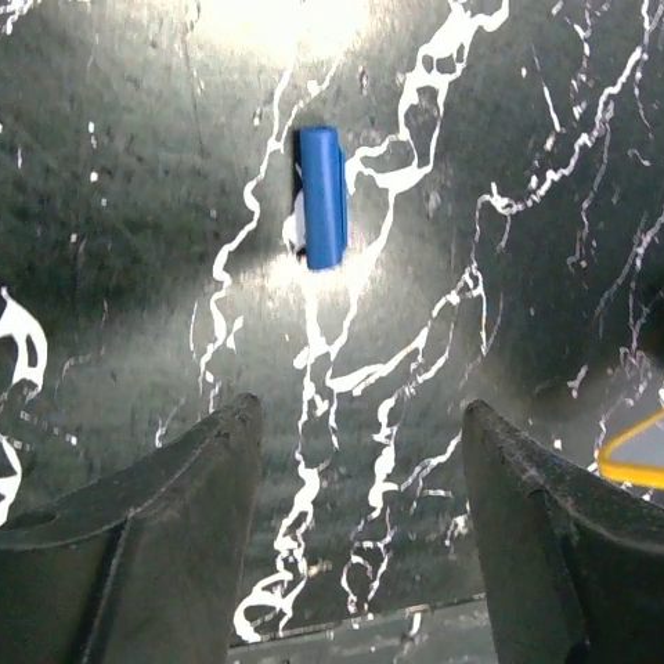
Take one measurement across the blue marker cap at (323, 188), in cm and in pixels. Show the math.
Actual span ≈ 4.1 cm
Endpoints: (319, 126), (329, 267)
Span in the image = √((329 - 319)² + (267 - 126)²) = 141 px
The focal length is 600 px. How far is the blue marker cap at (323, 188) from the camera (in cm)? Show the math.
Distance from the camera = focal length × actual span / span in the image = 600 × 4.1 / 141 = 17.4 cm
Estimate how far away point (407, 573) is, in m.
0.285
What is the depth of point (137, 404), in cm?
18.8
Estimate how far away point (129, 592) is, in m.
0.072
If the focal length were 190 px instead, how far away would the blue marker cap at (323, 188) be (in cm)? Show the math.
Distance from the camera = focal length × actual span / span in the image = 190 × 4.1 / 141 = 5.5 cm
